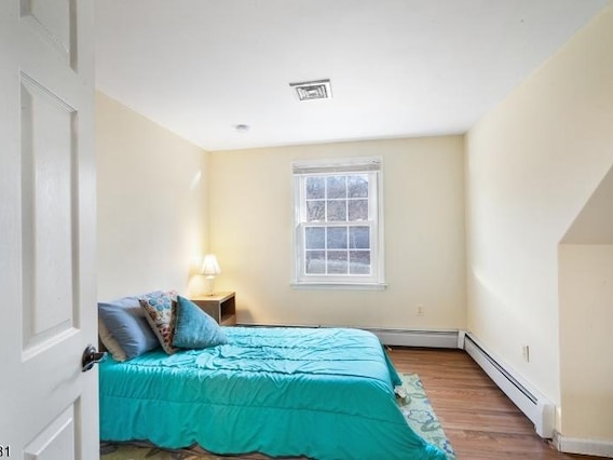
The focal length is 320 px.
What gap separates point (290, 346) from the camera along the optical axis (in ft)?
7.66

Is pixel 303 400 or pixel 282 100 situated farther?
pixel 282 100

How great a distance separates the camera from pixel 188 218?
3426 millimetres

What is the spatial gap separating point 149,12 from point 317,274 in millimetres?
2856

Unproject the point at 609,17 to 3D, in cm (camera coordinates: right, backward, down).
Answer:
(137, -151, -96)

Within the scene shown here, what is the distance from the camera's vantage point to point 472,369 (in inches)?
115

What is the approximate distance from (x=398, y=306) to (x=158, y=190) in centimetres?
270

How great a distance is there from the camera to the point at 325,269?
3.75m

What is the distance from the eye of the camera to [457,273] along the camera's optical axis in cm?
346

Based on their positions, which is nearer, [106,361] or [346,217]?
[106,361]

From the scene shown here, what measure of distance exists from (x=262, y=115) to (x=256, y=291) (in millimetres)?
2008

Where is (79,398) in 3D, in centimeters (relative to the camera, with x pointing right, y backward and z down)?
(-63, -89, 47)

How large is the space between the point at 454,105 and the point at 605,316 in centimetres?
175

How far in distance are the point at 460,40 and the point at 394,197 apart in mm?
1925

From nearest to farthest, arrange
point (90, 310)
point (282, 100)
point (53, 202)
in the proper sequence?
point (53, 202)
point (90, 310)
point (282, 100)

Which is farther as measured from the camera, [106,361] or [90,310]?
[106,361]

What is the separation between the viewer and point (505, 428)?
82.4 inches

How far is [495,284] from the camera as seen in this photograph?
275 centimetres

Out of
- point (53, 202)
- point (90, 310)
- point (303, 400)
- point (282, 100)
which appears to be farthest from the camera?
point (282, 100)

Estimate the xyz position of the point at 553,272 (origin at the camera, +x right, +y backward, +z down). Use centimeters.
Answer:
(144, -194, 25)

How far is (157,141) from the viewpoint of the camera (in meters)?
2.89

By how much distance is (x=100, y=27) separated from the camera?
156 cm

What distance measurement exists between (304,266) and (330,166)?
117cm
